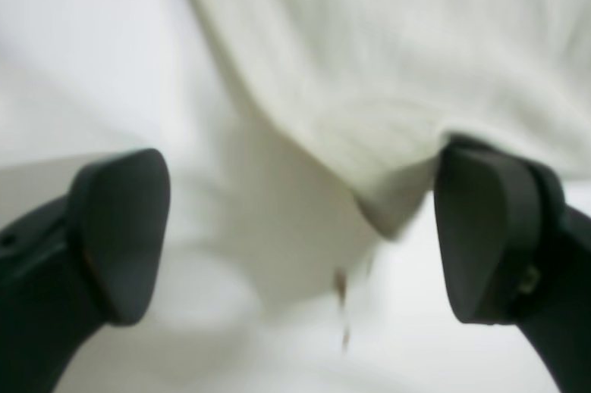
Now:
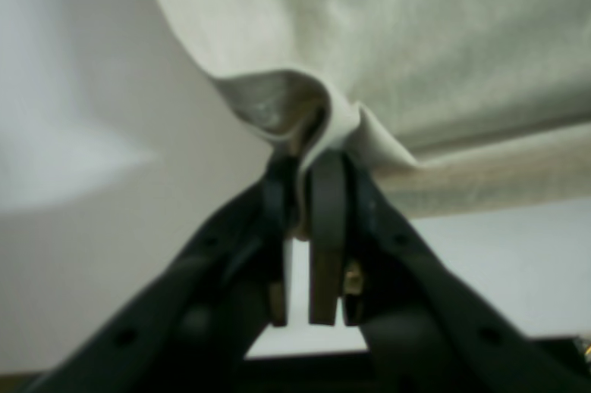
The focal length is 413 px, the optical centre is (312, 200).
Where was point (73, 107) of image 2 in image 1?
out of view
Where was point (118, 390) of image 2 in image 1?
on the gripper
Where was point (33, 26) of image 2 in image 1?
out of view
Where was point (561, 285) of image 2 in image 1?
out of view
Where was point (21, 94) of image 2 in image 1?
out of view
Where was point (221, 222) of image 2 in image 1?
on the gripper
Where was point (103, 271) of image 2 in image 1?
out of view
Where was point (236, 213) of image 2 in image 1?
on the gripper
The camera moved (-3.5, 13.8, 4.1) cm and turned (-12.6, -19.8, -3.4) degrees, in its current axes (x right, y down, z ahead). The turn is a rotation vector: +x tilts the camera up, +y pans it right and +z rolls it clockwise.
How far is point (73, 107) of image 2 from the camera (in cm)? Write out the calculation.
In image 1: out of view, so can't triangulate
Estimated depth ≈ 16.0 cm
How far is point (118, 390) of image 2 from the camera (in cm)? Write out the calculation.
In image 1: it moves with the camera, so can't triangulate
Estimated depth ≈ 5.3 cm
